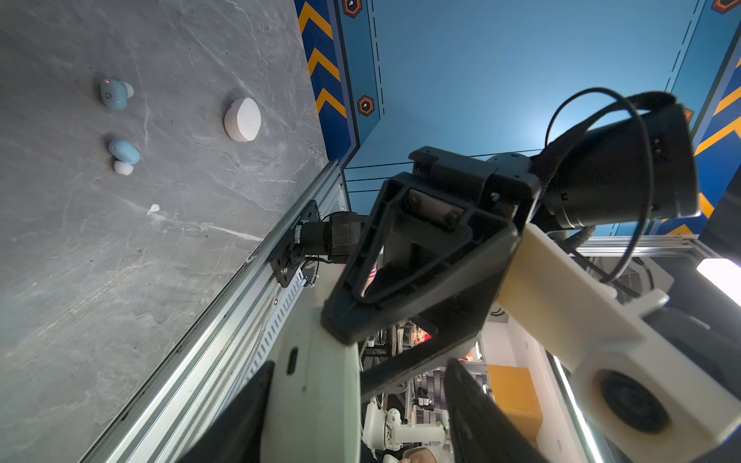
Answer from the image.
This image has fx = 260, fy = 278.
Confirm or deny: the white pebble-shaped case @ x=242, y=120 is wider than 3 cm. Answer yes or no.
yes

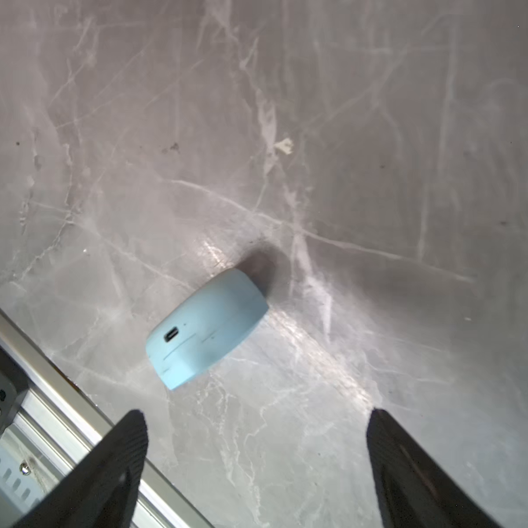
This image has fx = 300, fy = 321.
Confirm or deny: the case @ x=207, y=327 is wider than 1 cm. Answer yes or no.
yes

